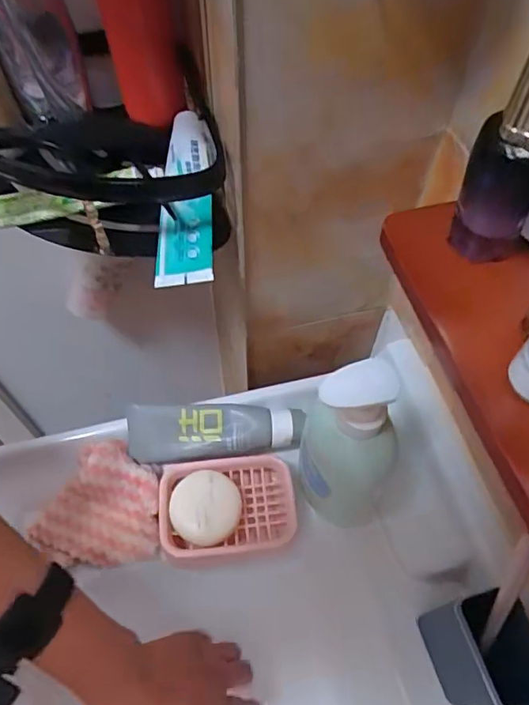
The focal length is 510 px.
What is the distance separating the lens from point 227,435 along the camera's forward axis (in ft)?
1.621

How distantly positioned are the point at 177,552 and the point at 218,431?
0.375 feet

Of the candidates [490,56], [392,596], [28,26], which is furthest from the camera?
[392,596]

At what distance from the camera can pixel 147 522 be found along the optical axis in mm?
474

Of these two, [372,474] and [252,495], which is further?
[252,495]

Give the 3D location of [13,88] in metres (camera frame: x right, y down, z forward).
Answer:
(-0.216, -0.226, 0.440)

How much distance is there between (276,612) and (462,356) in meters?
0.390

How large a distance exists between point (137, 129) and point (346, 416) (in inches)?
12.33

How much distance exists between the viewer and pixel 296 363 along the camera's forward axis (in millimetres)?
593

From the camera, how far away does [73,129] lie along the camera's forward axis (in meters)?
0.463

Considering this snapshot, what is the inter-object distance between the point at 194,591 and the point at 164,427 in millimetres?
196

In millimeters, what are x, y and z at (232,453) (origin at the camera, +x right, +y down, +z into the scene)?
(-31, 95, 482)

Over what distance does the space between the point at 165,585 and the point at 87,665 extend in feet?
0.591

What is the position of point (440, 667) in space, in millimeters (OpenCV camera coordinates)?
(142, 255, 414)

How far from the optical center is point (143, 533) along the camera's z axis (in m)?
0.472

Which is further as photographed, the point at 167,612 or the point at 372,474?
the point at 167,612

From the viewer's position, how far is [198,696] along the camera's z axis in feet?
1.313

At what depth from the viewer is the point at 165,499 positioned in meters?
0.452

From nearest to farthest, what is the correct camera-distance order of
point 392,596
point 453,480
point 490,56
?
point 490,56
point 453,480
point 392,596

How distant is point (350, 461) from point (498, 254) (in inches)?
7.50

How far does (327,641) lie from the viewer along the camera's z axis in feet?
1.742

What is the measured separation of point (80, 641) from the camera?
1.218 ft
